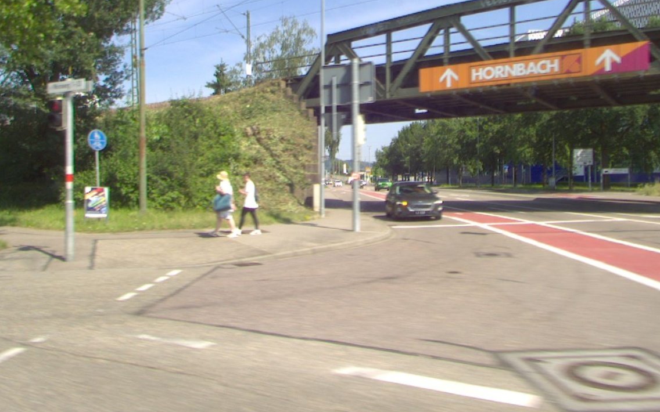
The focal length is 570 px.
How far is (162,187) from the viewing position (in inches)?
855

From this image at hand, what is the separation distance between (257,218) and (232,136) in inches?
434

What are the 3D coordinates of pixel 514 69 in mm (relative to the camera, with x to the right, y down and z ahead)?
(7570, -5394, 23435)

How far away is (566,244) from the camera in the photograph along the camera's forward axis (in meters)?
12.9

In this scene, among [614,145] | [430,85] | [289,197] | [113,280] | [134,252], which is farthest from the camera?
[614,145]

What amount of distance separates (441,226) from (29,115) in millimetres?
18065

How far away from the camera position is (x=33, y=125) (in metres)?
27.2

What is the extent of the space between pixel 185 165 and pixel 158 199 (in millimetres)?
1632

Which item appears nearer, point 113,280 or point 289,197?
point 113,280

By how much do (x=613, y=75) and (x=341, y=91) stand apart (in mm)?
12156

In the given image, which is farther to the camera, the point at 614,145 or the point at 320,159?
the point at 614,145

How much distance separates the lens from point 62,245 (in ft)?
42.3

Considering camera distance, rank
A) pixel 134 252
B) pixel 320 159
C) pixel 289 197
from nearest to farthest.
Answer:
pixel 134 252 → pixel 289 197 → pixel 320 159

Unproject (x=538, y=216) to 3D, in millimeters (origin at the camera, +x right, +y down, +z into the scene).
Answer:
(7810, 370, 21702)

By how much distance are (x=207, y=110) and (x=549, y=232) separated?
53.2ft

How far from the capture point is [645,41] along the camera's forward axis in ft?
68.7

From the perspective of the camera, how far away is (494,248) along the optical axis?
12.4m

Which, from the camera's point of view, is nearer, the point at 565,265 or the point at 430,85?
the point at 565,265

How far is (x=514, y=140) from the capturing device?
7312 cm

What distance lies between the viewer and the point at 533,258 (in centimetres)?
1083

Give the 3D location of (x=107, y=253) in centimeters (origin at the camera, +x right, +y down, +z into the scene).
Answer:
(-464, 95, 1179)

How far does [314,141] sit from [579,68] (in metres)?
11.5

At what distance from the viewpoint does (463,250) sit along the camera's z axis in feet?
39.8
